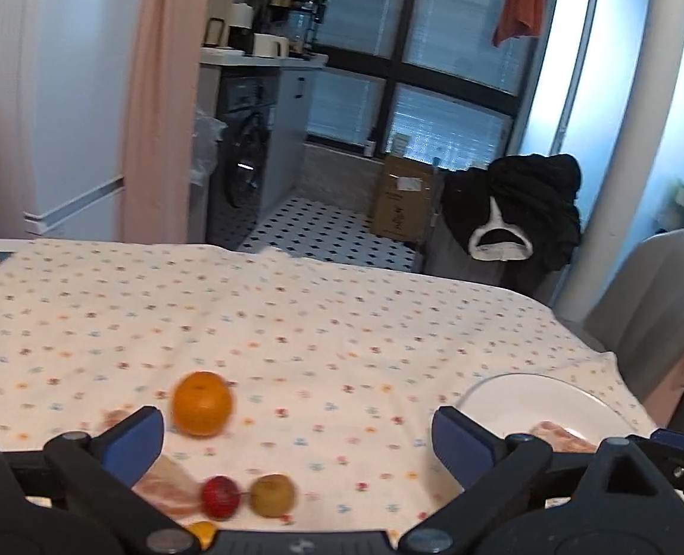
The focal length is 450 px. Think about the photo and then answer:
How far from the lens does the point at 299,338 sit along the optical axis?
0.389 m

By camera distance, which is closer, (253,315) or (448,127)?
(253,315)

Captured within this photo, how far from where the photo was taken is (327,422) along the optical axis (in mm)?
311

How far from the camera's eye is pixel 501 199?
1.184 metres

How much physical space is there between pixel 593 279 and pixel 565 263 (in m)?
0.145

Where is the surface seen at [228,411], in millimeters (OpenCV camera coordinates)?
(-72, 86, 270)

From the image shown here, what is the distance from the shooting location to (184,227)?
4.368 feet

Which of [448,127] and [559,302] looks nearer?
[559,302]

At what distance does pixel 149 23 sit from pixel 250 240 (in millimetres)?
1348

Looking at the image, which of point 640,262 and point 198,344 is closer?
point 198,344

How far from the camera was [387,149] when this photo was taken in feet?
9.032

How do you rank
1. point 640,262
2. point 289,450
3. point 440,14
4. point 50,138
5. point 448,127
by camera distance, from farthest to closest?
point 448,127 → point 440,14 → point 640,262 → point 50,138 → point 289,450

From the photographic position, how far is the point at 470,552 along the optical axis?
56 mm

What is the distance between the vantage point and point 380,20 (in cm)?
245.9

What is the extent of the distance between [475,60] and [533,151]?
2.395 feet

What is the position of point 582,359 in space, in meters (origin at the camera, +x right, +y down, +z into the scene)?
(0.286, 0.091, 0.463)

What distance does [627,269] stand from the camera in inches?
44.09

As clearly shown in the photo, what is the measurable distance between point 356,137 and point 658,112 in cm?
204.3

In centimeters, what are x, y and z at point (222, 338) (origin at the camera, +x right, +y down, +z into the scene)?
(-9.9, 5.1, 35.8)

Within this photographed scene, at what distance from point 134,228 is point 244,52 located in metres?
0.916

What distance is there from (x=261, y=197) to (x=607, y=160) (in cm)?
161.5

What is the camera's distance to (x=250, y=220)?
6.934ft

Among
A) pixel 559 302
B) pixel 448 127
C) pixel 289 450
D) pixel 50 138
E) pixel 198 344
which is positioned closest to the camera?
pixel 289 450
